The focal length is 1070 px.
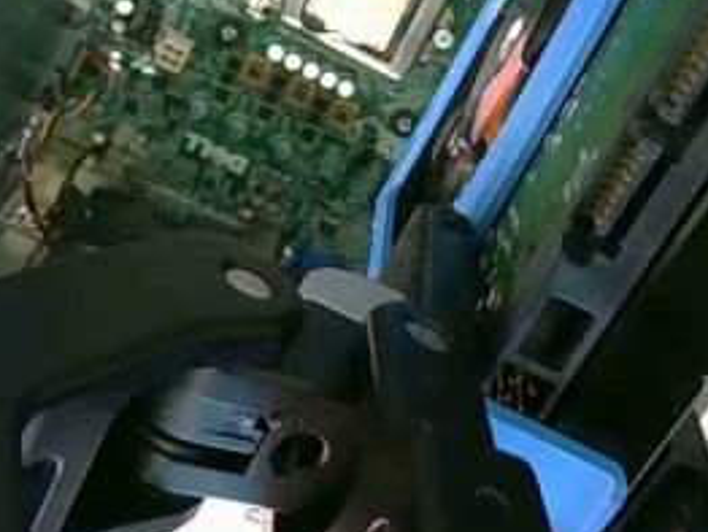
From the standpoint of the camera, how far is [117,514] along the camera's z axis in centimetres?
10.2

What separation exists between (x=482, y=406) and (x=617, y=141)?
1.45 inches

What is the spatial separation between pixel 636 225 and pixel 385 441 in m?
0.043

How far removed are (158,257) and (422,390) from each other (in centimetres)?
3.0

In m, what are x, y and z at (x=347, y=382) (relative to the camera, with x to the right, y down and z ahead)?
(-0.001, 0.012, 0.113)

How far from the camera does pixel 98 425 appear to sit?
9.5 cm

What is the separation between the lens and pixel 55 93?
1.425 ft

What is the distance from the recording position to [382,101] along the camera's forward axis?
0.427 meters

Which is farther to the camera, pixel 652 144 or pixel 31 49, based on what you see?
pixel 31 49

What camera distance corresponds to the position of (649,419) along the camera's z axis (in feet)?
0.426

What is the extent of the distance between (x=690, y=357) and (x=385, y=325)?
1.55 inches

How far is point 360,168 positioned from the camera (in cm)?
44.0

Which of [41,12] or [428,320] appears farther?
[41,12]

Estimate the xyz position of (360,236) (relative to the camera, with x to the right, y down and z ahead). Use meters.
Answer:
(0.003, -0.012, 0.451)

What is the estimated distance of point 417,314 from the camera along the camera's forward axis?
0.394 ft

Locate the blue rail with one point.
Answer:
(558,484)

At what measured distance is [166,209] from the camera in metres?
0.452

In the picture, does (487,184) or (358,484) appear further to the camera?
(487,184)
